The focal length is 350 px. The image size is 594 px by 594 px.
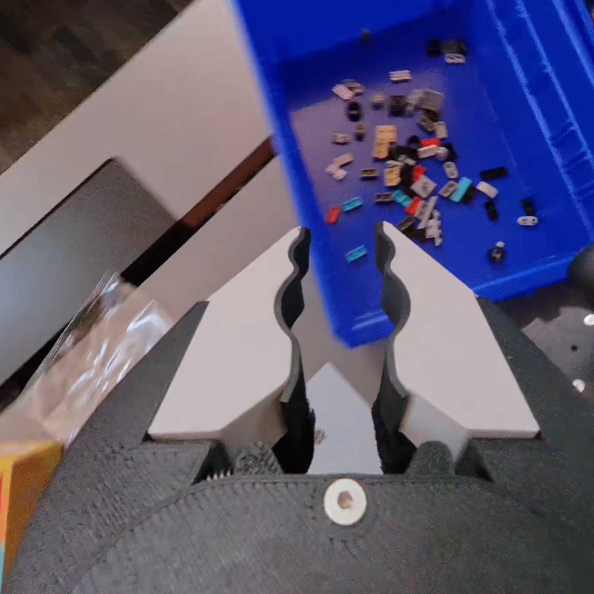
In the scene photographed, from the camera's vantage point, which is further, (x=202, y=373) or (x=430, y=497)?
(x=202, y=373)

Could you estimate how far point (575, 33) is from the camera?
0.611ft

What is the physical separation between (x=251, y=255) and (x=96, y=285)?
13.9 cm

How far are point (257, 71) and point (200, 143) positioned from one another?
5.32 inches

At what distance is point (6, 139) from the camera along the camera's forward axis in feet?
4.251

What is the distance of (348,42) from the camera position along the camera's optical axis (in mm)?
314

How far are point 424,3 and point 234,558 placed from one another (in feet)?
1.352

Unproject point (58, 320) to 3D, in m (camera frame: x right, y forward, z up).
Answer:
(-0.210, 0.353, -0.017)

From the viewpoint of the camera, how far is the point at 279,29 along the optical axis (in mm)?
292

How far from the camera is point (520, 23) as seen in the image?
0.722ft

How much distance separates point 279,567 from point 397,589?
1.5 centimetres

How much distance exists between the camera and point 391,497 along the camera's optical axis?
0.171 feet

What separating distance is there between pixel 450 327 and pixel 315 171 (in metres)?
0.266

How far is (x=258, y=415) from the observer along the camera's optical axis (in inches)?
2.79

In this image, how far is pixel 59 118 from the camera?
4.155 ft

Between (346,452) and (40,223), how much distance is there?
0.352m

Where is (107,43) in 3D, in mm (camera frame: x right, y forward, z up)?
(-648, 1252, 899)

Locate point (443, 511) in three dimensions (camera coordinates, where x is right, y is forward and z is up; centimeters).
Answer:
(2.1, 5.0, -3.0)

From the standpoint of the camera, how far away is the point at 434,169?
295 mm
